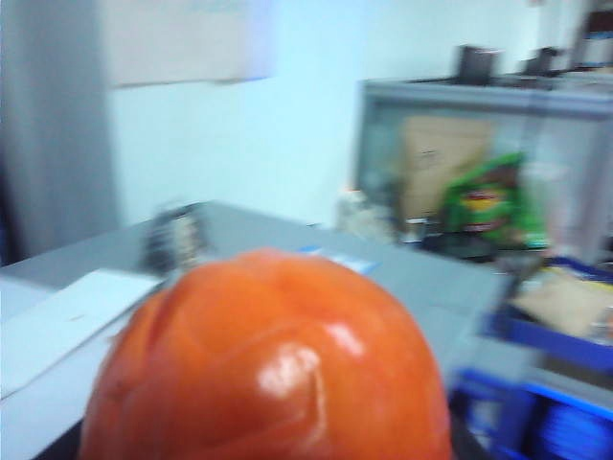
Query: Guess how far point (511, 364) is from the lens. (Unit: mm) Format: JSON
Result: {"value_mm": 247}
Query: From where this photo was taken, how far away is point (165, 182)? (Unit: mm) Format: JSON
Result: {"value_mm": 574}
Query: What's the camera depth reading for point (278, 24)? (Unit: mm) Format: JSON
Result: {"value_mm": 678}
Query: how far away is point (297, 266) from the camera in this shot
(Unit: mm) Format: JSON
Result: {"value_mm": 85}
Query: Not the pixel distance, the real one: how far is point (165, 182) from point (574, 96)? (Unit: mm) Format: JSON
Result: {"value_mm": 801}
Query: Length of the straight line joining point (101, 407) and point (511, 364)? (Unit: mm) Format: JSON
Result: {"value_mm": 233}
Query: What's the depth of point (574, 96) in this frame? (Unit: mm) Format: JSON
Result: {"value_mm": 872}
